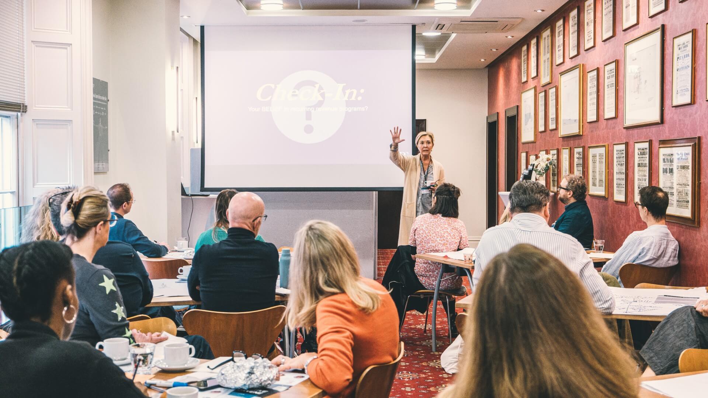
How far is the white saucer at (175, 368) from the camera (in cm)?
210.9
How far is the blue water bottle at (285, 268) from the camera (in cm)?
379.1
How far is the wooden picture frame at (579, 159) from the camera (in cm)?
682.0
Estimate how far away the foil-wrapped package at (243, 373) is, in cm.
193.6
